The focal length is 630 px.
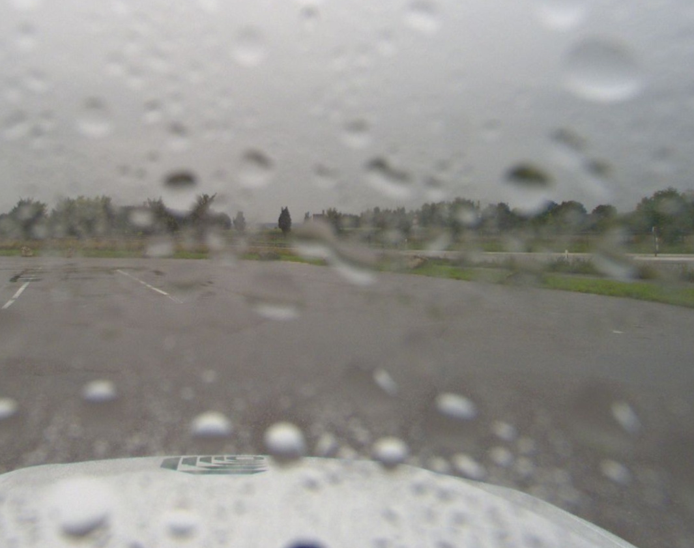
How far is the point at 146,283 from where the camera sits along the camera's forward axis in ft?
61.3

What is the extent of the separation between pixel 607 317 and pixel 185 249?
109ft

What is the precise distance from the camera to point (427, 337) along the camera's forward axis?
30.0ft

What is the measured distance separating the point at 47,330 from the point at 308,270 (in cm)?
1537

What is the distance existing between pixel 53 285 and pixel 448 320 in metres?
12.7

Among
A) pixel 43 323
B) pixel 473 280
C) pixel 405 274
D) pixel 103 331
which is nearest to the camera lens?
pixel 103 331

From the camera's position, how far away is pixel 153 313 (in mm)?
11044

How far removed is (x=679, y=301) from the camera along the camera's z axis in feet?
42.0

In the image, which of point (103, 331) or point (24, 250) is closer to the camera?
point (103, 331)

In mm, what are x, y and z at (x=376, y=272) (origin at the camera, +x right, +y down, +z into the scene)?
(732, -100, 22324)

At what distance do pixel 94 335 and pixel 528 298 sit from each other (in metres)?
8.74

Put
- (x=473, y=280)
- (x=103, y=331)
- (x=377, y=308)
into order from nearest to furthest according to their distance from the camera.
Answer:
(x=103, y=331)
(x=377, y=308)
(x=473, y=280)

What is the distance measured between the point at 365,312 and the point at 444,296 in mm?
3127

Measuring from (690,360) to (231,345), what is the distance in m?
5.05

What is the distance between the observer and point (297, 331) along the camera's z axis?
9.44 metres

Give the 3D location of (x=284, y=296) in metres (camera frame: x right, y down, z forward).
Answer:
(-1.55, 0.50, 14.51)

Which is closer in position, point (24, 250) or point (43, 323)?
point (43, 323)

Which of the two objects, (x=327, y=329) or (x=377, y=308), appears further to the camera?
(x=377, y=308)

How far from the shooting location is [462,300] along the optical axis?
43.2 ft

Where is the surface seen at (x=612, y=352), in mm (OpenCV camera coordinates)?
(2886, 851, 8279)

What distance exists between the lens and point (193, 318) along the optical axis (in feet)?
35.1

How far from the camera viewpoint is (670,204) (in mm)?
54074

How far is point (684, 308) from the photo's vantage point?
11951 millimetres
